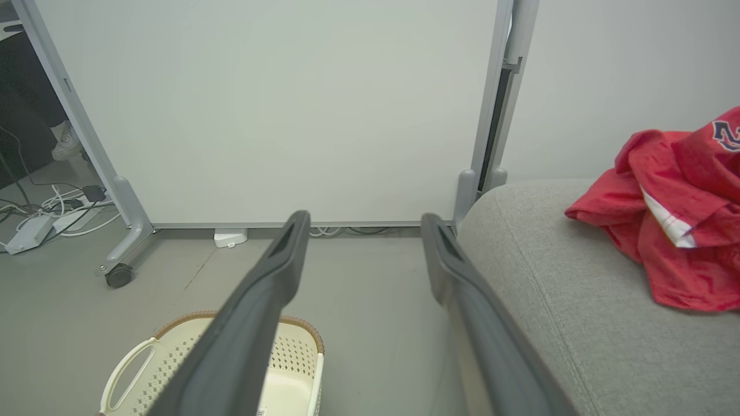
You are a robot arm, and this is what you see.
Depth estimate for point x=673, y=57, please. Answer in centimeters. 55.2 centimeters.
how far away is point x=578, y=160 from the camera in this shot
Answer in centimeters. 69.6 centimeters.
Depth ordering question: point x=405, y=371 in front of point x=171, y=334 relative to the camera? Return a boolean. False
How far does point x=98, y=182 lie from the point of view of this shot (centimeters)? 121.7 centimeters.
